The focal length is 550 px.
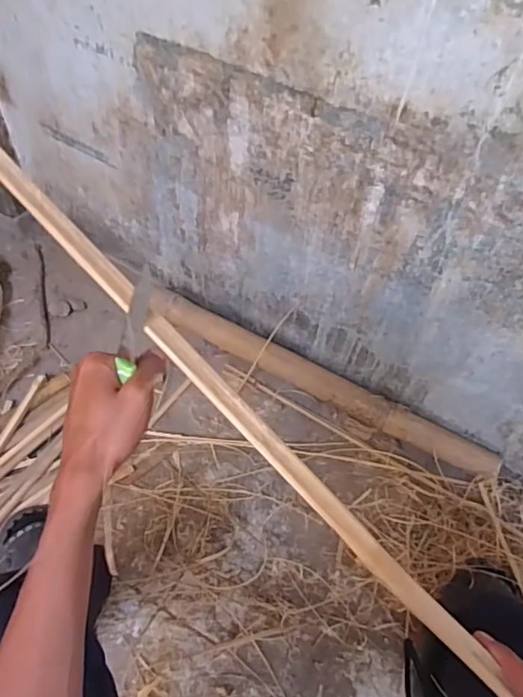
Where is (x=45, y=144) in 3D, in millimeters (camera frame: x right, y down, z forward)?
(-466, -435, 1231)

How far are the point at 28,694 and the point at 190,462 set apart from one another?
74.9 cm

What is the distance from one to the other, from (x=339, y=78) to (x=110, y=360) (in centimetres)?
53.5

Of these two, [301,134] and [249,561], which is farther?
[249,561]

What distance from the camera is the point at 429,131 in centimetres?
75.2

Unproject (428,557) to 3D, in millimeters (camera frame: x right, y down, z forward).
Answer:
(317, 398, 1006)

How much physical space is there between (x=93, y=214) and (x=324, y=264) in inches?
24.01

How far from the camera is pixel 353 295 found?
3.405 feet

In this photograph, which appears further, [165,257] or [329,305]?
[165,257]

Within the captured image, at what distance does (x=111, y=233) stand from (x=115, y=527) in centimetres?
70.7

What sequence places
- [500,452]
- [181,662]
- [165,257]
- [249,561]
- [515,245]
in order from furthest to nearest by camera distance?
[165,257], [500,452], [249,561], [181,662], [515,245]

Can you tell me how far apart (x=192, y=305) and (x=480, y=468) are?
0.706 meters

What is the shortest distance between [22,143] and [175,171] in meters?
0.448

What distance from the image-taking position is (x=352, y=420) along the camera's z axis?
1.188 metres

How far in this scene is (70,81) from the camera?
1055 mm

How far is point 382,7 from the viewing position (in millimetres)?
683

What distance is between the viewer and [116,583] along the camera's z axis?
0.970 m

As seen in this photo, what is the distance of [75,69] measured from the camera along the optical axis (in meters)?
1.026

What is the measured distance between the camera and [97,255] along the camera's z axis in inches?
17.74

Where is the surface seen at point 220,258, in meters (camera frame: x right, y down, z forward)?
(-0.087, -0.188, 1.190)

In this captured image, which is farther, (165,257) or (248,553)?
(165,257)

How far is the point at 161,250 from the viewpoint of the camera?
1274mm

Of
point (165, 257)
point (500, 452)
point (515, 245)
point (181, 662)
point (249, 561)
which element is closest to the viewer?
point (515, 245)
